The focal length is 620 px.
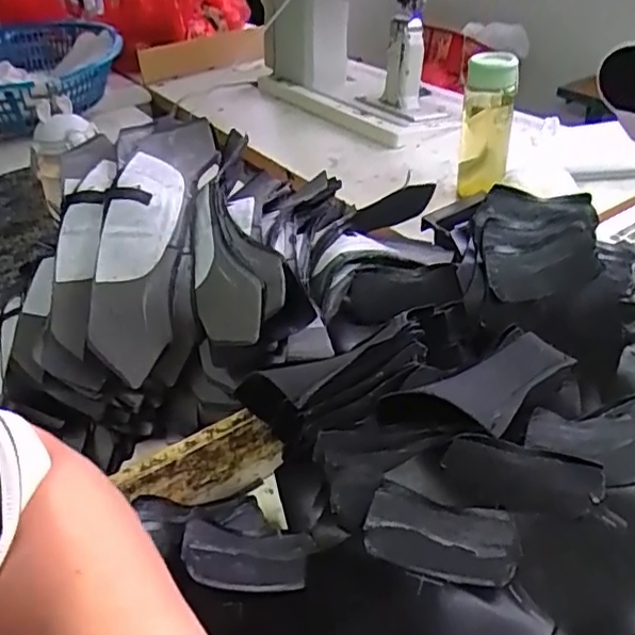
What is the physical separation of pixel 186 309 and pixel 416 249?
35.4cm

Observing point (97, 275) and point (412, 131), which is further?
point (412, 131)

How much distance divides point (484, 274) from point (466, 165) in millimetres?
477

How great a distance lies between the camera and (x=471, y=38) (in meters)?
2.492

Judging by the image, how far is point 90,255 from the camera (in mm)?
565

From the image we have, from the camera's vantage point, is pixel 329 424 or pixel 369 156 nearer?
pixel 329 424

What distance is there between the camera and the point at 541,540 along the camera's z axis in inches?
19.68

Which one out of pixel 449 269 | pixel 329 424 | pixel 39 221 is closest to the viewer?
pixel 329 424

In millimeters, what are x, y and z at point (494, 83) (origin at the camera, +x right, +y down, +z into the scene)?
(276, -363, 962)

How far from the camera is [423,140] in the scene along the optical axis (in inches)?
52.13

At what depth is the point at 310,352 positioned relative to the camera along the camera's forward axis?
1.829ft

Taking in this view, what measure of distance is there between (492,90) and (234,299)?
0.635 metres

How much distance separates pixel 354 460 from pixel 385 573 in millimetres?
93

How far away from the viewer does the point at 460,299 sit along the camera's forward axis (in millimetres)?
601

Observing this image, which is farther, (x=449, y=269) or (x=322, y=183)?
(x=322, y=183)

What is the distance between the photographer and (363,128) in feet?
4.483

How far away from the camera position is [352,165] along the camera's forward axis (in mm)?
1226

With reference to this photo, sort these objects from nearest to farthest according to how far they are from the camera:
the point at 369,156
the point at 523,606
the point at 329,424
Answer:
the point at 523,606 < the point at 329,424 < the point at 369,156

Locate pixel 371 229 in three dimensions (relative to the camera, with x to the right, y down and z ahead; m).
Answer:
(0.068, -0.111, 0.779)

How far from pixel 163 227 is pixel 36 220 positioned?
0.620 m

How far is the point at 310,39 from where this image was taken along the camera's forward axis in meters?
1.606

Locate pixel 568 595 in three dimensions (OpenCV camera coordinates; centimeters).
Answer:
(19.7, 21.8, 48.6)

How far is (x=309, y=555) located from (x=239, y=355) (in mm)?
182
